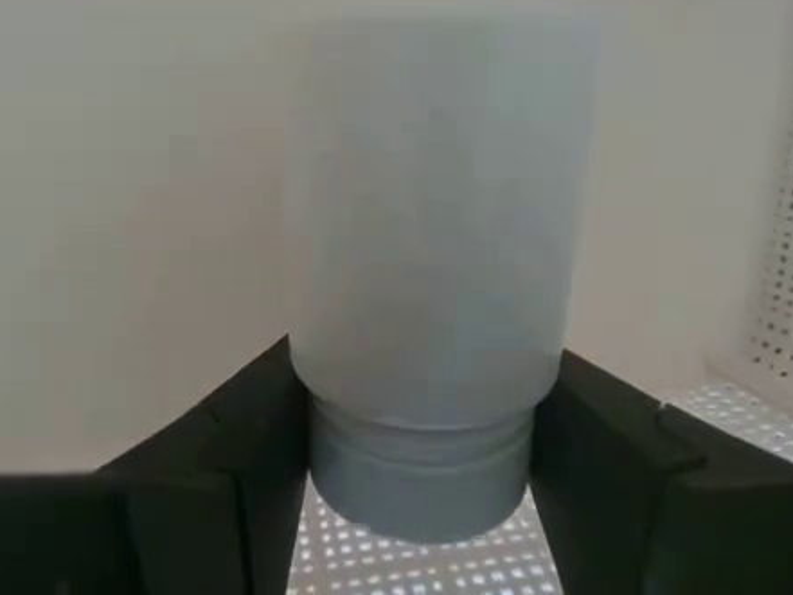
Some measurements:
<question>What about the whitish bottle at (436, 218), within 1 inch of the jaw tips? Answer yes or no.</question>
<answer>no</answer>
